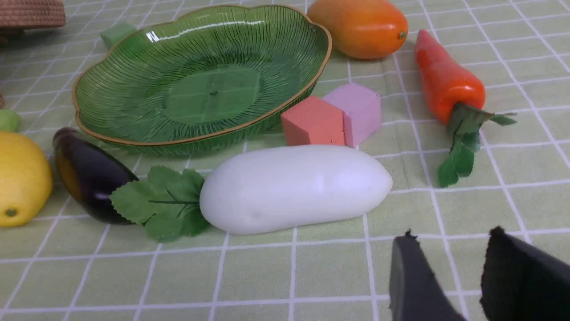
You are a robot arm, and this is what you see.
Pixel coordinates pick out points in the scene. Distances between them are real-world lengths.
point x=104, y=189 ↔ point x=93, y=85 distance: 0.16 metres
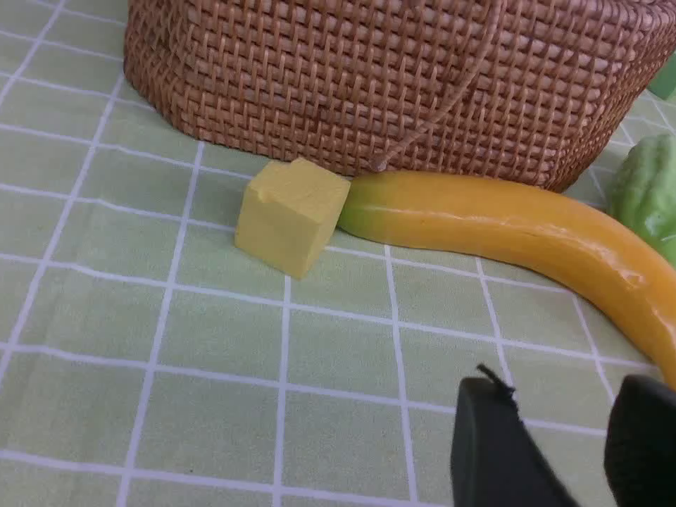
point x=509, y=277 ↔ point x=347, y=214 distance: 0.09 metres
